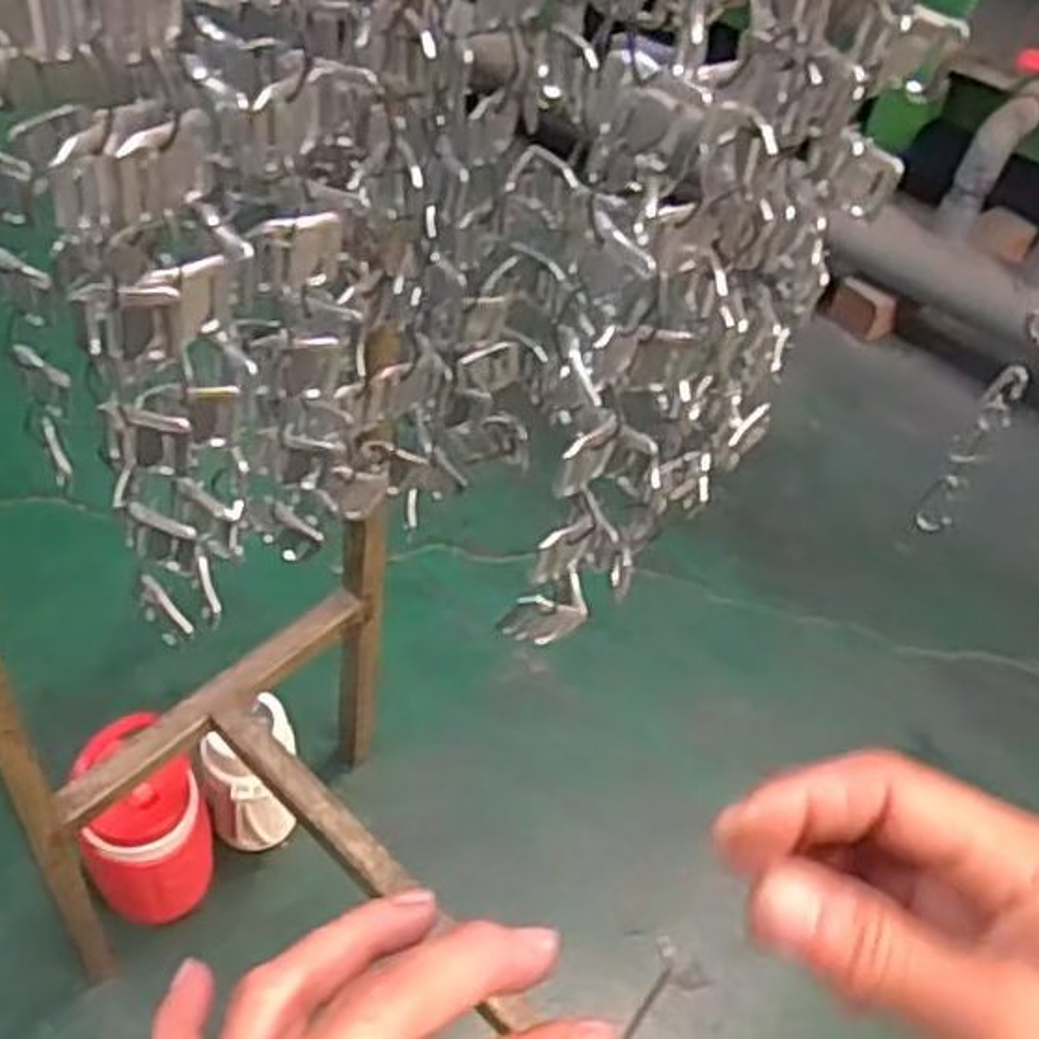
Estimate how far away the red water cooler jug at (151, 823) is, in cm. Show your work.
Edges: (120, 717), (167, 924)
Physical span ≈ 20.9 cm
Span in pixels = sqrt((167 - 120)^2 + (924 - 717)^2) = 212 px
Focal length ≈ 1150 px
Distance from the camera = focal length * physical span / span in pixels = 1150 * 20.9 / 212 = 113.4 cm
